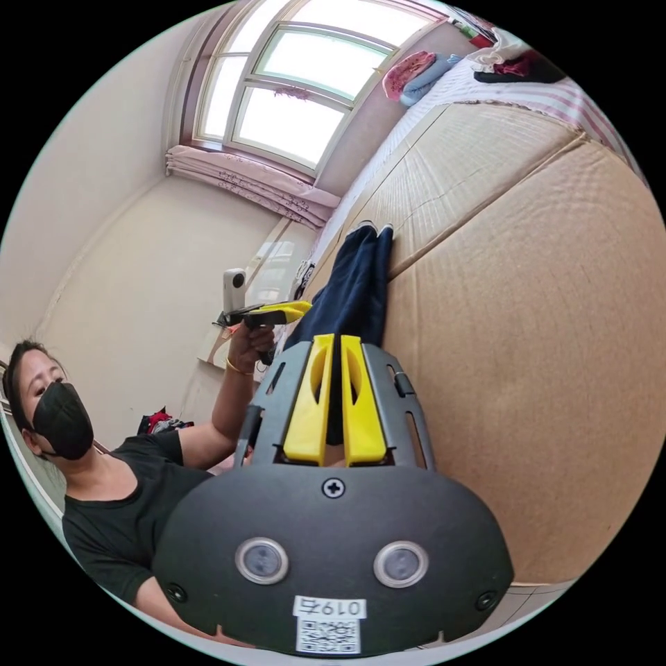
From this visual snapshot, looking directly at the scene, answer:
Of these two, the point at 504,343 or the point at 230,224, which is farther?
the point at 230,224

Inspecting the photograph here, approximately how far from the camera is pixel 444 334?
5.78 inches

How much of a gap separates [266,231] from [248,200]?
752 mm

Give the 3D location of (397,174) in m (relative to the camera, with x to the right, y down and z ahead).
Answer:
(0.179, -0.468, 0.427)

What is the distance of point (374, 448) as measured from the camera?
6.1 cm

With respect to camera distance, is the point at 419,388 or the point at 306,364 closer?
the point at 306,364

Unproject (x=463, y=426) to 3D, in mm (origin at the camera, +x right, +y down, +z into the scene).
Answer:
(85, 58, 104)

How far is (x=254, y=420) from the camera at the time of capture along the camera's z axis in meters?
0.068

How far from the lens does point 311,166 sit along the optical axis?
219.5 centimetres

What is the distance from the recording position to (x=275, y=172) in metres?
2.006

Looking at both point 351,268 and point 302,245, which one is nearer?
point 351,268

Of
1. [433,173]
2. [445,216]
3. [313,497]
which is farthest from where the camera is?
[433,173]

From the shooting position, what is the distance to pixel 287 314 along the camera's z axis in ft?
1.045

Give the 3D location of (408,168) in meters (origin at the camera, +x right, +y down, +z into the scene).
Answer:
(0.185, -0.426, 0.359)

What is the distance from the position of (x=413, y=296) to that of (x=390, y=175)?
569mm

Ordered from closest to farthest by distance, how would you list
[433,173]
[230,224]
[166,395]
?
1. [433,173]
2. [166,395]
3. [230,224]

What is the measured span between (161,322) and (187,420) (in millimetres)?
1041

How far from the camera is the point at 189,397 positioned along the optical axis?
1501 mm

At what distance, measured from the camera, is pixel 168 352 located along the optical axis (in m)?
1.532

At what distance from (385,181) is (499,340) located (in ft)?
2.172

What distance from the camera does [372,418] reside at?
7.1 cm

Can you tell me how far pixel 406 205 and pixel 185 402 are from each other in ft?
6.965

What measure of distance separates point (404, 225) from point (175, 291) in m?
2.393
